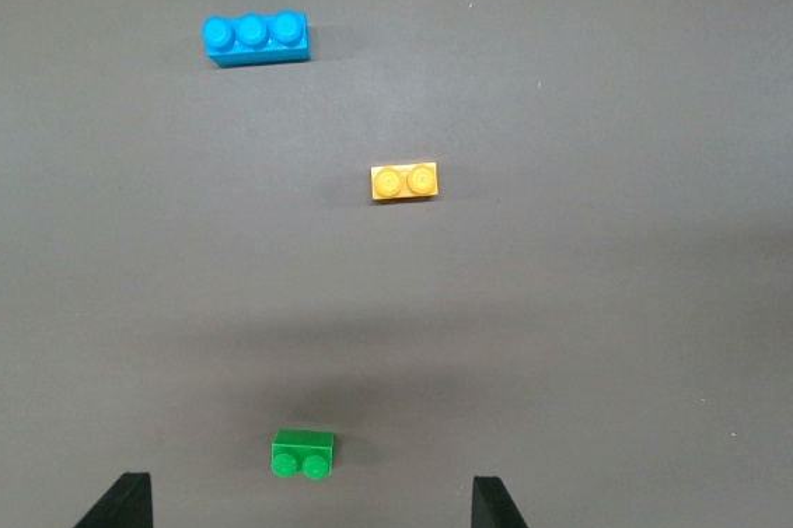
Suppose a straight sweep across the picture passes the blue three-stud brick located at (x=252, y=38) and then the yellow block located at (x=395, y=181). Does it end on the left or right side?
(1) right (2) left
1
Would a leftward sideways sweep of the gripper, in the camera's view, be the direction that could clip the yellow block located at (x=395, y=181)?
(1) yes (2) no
2
